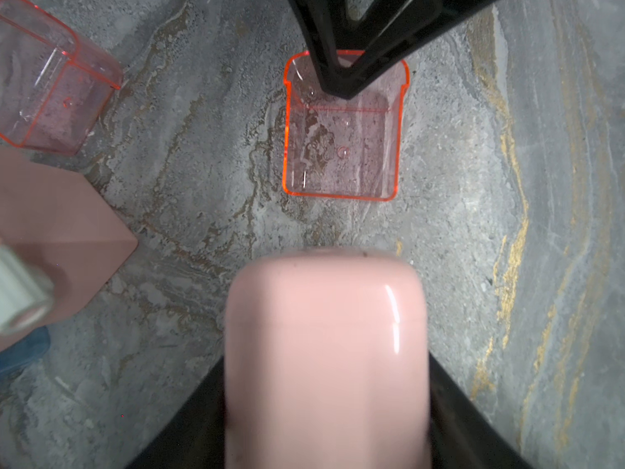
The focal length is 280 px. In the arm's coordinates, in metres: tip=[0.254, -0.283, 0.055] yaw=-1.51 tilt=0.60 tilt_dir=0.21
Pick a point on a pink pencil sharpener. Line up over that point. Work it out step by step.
Pink pencil sharpener: at (326, 307)
Going straight down, the gripper lands at: (331, 363)
Error right in the picture ≈ 0.002 m
Error up in the picture ≈ 0.025 m
Picture right, in the arm's axes = (cos(yaw), sin(yaw)) = (cos(-1.51), sin(-1.51)) = (0.061, -0.998)
Picture up, in the arm's axes = (-sin(yaw), cos(yaw)) = (0.998, 0.061)
Move = error right × picture right + error up × picture up = 0.002 × (0.061, -0.998) + 0.025 × (0.998, 0.061) = (0.025, 0.000) m
New position = tip + move = (0.254, -0.283) + (0.025, 0.000) = (0.279, -0.283) m
Distance to move = √(0.025² + 0.000²) = 0.025 m
Already lined up (within 0.02 m)? 0.025 ≥ 0.02, so no
